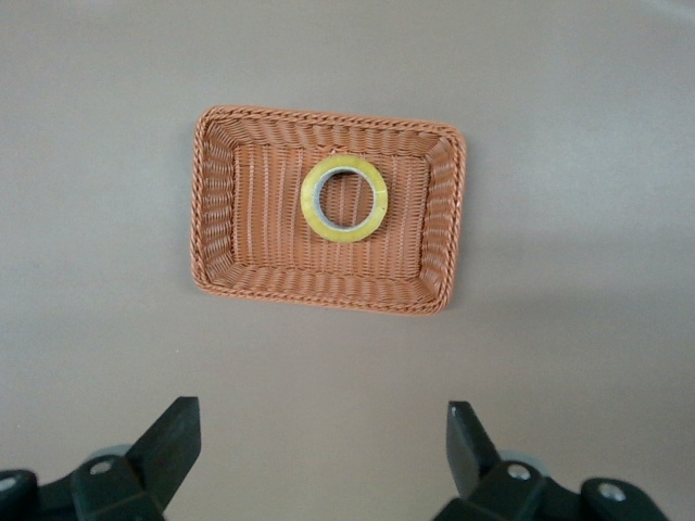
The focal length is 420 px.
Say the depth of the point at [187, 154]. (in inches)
about 24 in
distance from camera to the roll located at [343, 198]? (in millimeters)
about 595 mm
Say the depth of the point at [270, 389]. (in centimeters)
about 64 cm
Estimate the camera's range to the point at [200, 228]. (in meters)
about 0.55 m
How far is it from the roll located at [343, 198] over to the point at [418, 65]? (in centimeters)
about 21 cm
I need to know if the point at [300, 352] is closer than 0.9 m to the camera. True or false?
true
